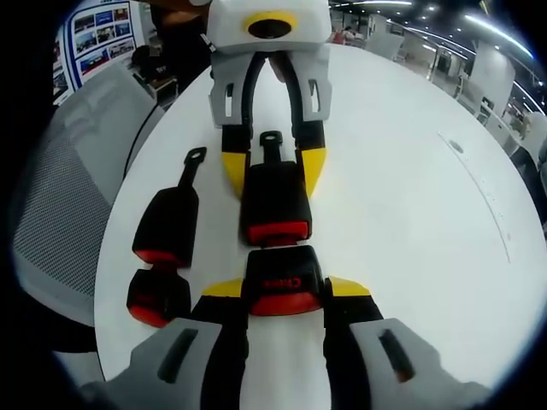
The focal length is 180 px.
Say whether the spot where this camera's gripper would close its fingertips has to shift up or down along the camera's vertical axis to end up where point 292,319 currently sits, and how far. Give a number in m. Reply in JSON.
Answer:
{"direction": "down", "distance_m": 0.022}

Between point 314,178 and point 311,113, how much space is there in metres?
0.057

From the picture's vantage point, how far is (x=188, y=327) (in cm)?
5.3

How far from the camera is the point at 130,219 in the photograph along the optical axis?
0.162m

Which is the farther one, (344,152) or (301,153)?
(344,152)

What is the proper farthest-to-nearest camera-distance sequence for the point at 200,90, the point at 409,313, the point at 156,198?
1. the point at 200,90
2. the point at 156,198
3. the point at 409,313

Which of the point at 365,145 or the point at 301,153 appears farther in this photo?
the point at 365,145

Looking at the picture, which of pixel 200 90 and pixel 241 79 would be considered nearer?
pixel 241 79

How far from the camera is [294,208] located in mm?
130

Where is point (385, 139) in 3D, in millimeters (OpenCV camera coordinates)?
(164, -96, 230)

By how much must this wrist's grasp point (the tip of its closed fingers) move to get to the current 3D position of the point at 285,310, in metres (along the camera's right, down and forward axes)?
(0.000, 0.006, -0.027)

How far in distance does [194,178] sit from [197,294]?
4.90 inches

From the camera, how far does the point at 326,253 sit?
13.9 centimetres

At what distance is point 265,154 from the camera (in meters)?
0.189

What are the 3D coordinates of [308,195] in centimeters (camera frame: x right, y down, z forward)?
(2.8, -0.7, 16.4)

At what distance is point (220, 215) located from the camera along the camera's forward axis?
162 mm

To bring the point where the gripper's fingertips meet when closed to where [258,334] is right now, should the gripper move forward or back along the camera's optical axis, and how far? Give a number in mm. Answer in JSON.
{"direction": "back", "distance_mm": 22}

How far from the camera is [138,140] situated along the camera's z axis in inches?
9.82

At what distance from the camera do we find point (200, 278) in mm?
128

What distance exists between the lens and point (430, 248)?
131mm

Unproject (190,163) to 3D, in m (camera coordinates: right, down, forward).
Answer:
(-0.105, -0.046, 0.193)

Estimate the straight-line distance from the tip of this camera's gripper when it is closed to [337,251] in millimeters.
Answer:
51

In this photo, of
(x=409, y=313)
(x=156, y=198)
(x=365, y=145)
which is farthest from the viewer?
(x=365, y=145)

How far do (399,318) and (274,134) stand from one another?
235 millimetres

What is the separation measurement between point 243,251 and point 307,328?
0.079m

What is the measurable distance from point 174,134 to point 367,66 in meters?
0.725

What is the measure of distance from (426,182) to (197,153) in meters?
0.305
